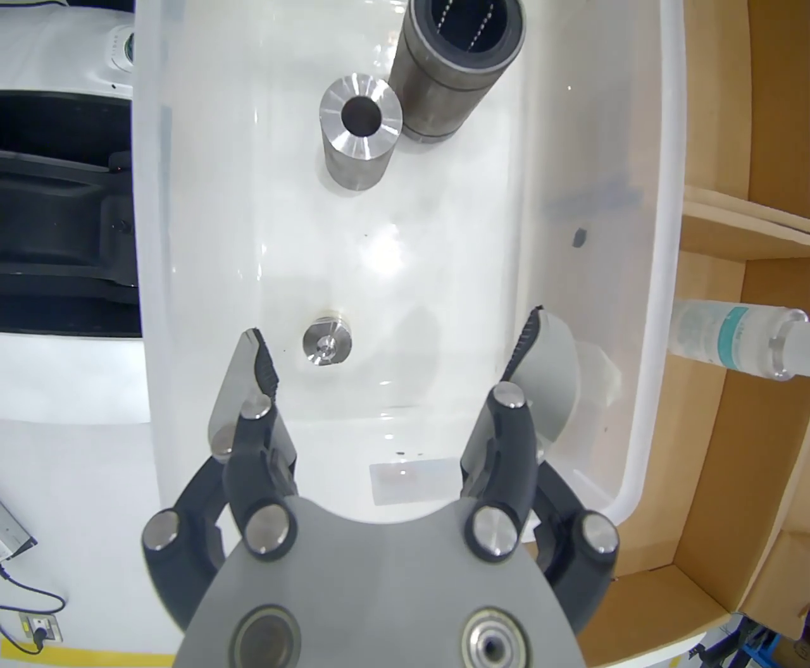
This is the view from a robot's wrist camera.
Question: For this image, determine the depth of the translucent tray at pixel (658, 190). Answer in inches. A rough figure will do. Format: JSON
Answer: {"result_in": 4}

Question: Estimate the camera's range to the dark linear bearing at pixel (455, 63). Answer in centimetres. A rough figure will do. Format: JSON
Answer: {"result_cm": 12}

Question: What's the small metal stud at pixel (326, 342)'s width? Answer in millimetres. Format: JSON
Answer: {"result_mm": 26}

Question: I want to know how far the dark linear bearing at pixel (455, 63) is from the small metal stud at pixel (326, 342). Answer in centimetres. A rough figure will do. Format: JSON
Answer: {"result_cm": 14}

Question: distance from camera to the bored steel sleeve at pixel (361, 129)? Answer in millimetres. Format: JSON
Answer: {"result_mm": 142}

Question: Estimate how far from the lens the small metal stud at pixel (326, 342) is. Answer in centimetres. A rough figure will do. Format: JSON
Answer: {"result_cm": 16}

